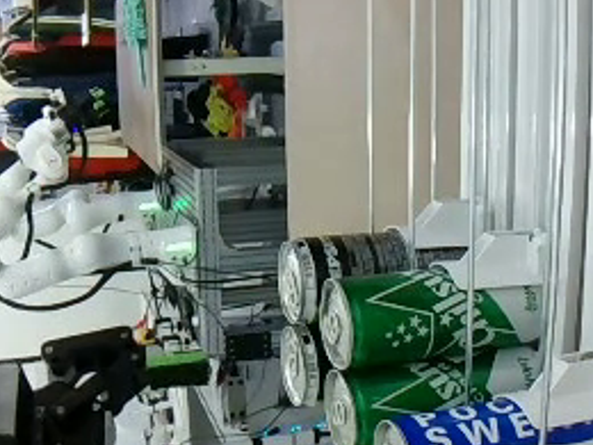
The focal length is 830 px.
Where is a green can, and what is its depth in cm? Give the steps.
Position in the image: (400, 318)
Endpoints: (426, 271), (435, 357)
Apparent size = √((435 - 426)² + (357 - 271)²) = 86 px
Physical size ≈ 5.0 cm
Distance = focal length × physical size / apparent size = 830 × 5.0 / 86 = 48.3 cm
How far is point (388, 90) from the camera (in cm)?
70.9
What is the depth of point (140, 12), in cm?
240.5
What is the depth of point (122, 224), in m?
2.896
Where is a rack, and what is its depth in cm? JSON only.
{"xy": [527, 55], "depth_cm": 49.0}
